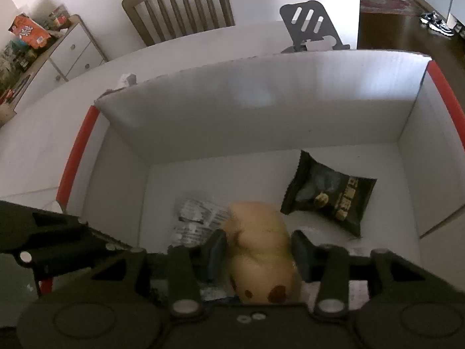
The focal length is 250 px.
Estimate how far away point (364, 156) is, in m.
0.224
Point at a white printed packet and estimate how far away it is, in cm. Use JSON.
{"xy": [195, 216], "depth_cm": 21.3}
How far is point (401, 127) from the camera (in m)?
0.201
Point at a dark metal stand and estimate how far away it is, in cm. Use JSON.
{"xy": [308, 26], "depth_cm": 24.5}
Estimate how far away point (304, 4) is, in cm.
24.3
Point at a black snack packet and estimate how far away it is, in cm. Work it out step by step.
Position in the image: (332, 192)
Edges: (290, 181), (367, 205)
Apparent size = sqrt((367 - 290)^2 + (205 - 181)^2) = 81 px
Physical size: about 6.5 cm
Depth = focal length * physical size / apparent size = 250 * 6.5 / 81 = 20.1 cm
